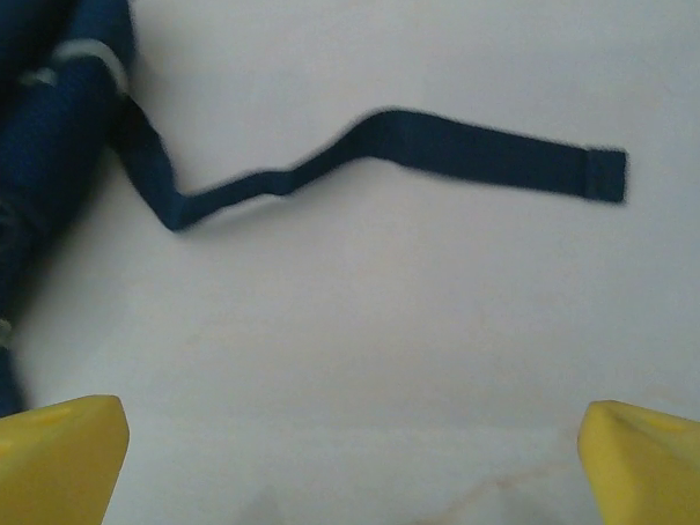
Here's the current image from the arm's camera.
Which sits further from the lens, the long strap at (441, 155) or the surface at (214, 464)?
long strap at (441, 155)
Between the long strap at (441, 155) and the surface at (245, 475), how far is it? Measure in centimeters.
14.5
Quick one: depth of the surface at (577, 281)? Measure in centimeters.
16.2
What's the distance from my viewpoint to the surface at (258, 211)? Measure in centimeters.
19.5
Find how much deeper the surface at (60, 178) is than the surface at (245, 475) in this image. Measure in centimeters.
4.4
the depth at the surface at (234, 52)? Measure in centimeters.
26.4
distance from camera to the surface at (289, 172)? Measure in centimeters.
19.2
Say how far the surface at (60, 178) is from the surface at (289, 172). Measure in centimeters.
9.3
